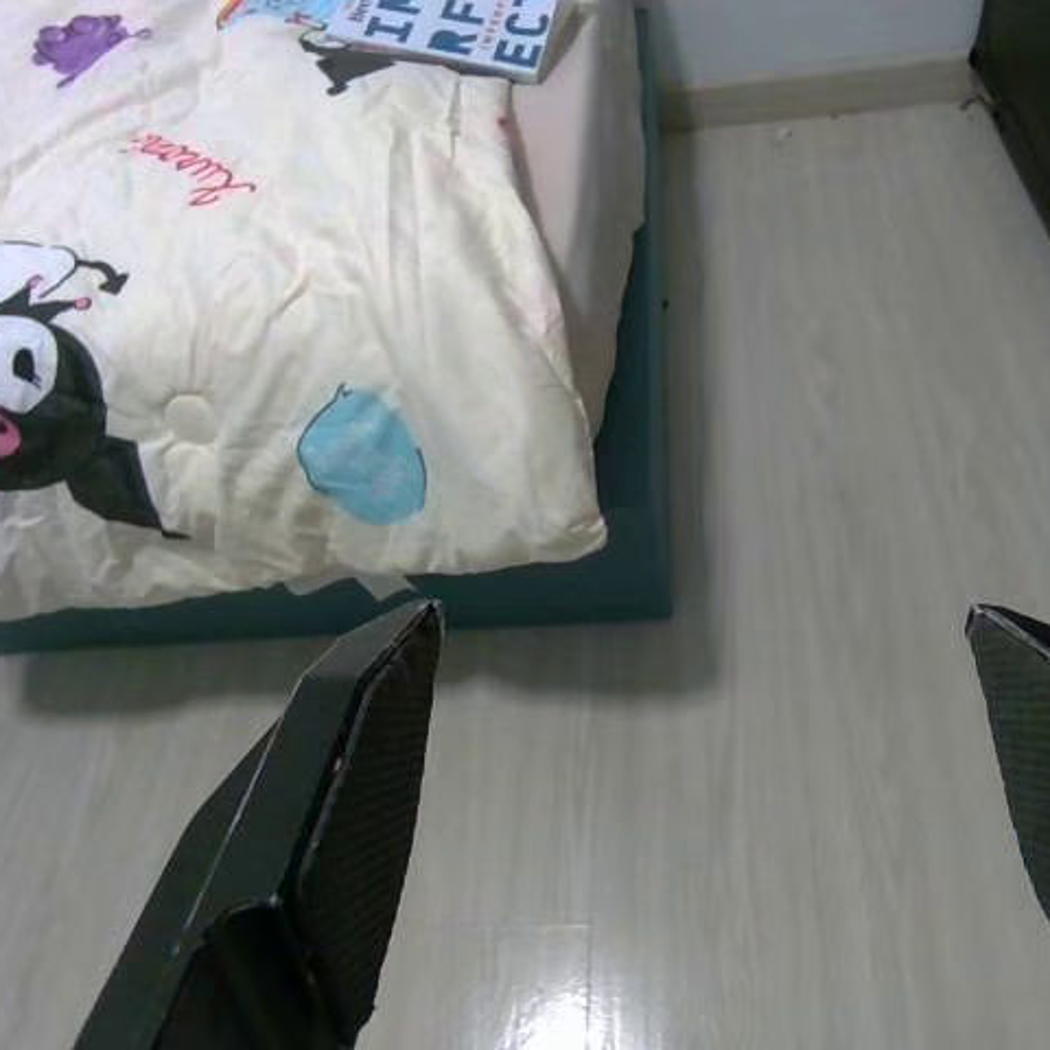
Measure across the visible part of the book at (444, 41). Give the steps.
Real size ≈ 19.3 cm
Edges: (337, 41), (556, 41)
Size in pixels = 556 - 337 = 219 px
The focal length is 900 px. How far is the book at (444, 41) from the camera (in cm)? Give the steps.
Distance from the camera = focal length × real size / size in pixels = 900 × 19.3 / 219 = 79.3 cm
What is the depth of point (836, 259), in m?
1.197
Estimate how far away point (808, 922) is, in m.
0.726
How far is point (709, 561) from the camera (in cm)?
93.9
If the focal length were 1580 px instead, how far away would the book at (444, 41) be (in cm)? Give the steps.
Distance from the camera = focal length × real size / size in pixels = 1580 × 19.3 / 219 = 139.2 cm
